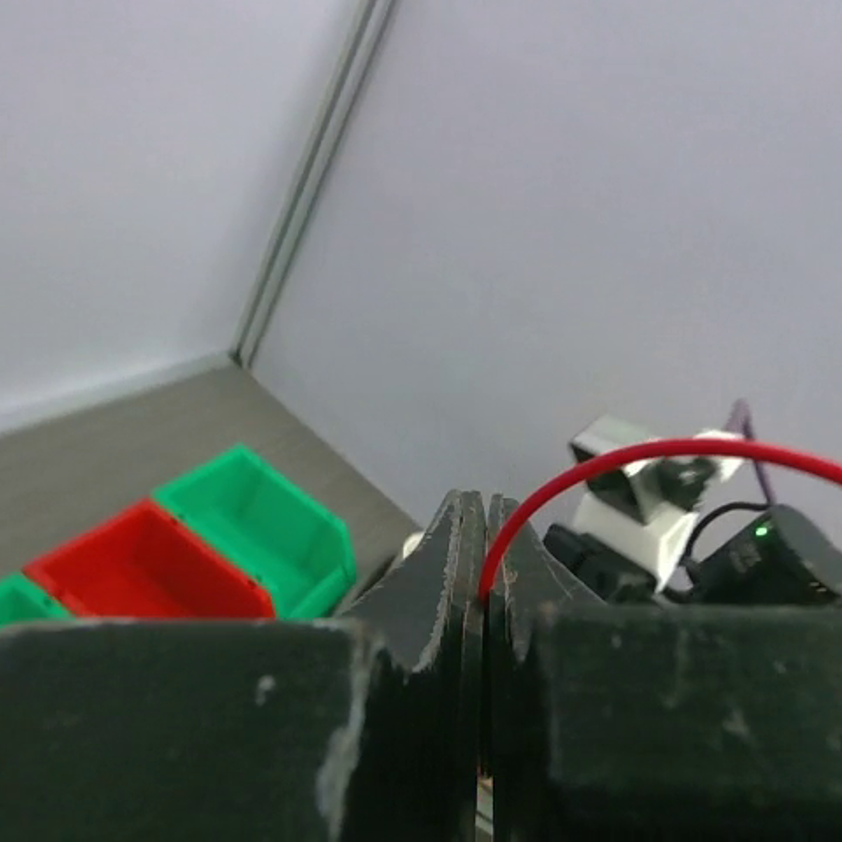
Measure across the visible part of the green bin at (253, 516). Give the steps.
True size ≈ 18.5 cm
Edges: (202, 465), (340, 597)
Size in pixels = sqrt((340 - 202)^2 + (597 - 465)^2) = 191 px
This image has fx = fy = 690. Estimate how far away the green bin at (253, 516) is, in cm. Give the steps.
Distance from the camera = focal length * true size / size in pixels = 690 * 18.5 / 191 = 66.8 cm
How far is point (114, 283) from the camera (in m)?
0.707
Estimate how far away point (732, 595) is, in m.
0.343
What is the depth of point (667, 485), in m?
0.309
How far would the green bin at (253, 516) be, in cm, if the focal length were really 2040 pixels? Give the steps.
Distance from the camera = focal length * true size / size in pixels = 2040 * 18.5 / 191 = 197.6 cm
